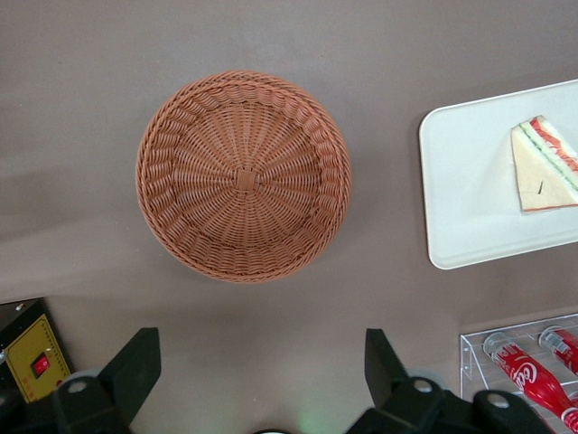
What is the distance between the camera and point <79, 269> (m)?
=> about 0.555 meters
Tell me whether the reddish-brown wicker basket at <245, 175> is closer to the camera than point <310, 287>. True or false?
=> true
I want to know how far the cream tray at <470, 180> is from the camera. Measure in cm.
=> about 55.6 centimeters
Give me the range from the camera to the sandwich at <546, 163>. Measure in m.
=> about 0.495 meters
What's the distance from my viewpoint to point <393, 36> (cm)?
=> about 48.6 centimeters
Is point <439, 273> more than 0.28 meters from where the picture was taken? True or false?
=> true
